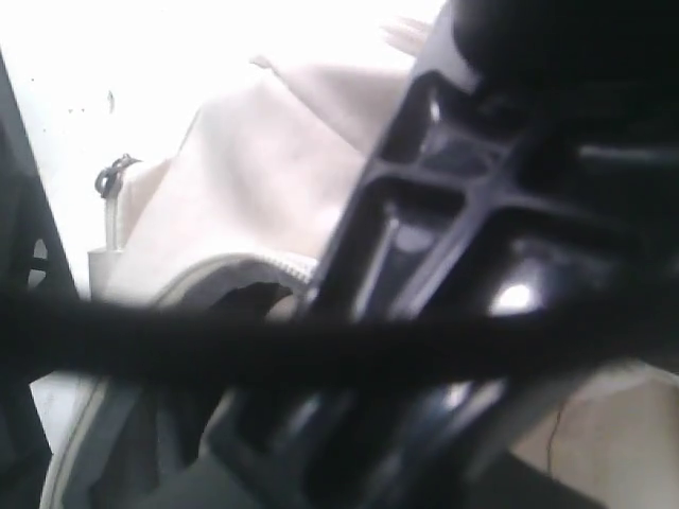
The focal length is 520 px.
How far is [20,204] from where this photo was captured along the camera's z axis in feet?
1.289

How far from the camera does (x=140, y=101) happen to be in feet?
1.249

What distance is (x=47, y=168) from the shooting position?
0.390 metres

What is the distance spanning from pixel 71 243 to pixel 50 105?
4.14 inches

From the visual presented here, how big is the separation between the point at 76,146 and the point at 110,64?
66mm

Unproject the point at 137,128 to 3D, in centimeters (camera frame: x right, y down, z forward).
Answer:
(-14.5, -7.5, 38.0)

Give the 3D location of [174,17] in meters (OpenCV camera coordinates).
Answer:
(-0.118, -0.156, 0.381)

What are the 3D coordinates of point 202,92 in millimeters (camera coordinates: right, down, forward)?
(-96, -99, 371)

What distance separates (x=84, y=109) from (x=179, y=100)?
0.076 m

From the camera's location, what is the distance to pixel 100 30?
0.392m

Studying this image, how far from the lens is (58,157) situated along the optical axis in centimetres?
39.0

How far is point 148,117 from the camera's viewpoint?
0.379 m

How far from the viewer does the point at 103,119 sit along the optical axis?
1.266ft

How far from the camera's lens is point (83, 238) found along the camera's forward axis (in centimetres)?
38.3

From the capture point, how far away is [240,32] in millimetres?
369
